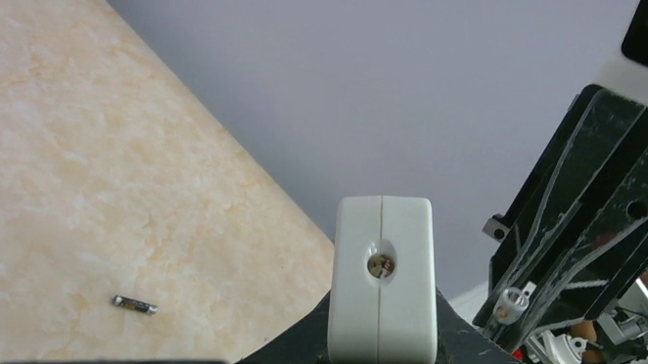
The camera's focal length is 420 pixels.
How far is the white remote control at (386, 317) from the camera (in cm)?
7.8
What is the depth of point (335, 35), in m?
0.72
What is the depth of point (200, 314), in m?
0.50
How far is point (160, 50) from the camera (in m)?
0.78
